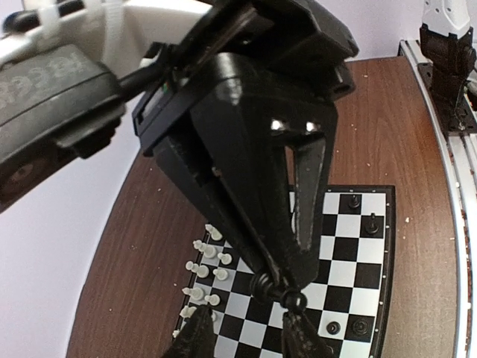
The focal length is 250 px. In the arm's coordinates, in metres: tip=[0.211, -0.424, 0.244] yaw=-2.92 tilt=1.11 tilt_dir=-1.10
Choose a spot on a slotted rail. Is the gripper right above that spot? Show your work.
Slotted rail: pixel (462, 224)
Spot straight below the gripper: (327, 330)
Gap right in the picture ≈ 0.200 m
Gap up in the picture ≈ 0.093 m
Picture right, in the arm's axes = (cos(yaw), sin(yaw)) = (cos(-2.92), sin(-2.92)) = (-0.976, -0.220)
Picture up, in the arm's axes = (-sin(yaw), cos(yaw)) = (0.220, -0.976)
Move = gap right × picture right + gap up × picture up = 0.200 × (-0.976, -0.220) + 0.093 × (0.220, -0.976) = (-0.175, -0.135) m
Target = tip + move = (0.211, -0.424) + (-0.175, -0.135) = (0.036, -0.559) m
Length of the move = √((-0.175)² + (-0.135)²) = 0.221 m
Lined up (within 0.02 m)? 0.221 ≥ 0.02, so no
